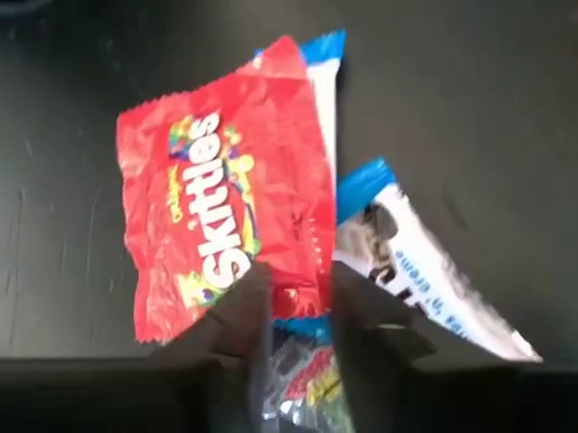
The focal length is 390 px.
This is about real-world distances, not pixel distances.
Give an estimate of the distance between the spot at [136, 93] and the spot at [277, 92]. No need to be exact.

~69 millimetres.

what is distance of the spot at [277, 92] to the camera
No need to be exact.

~111 millimetres.

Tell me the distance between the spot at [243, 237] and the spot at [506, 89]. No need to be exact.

~91 millimetres.

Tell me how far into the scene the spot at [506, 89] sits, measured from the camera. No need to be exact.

~122 millimetres.

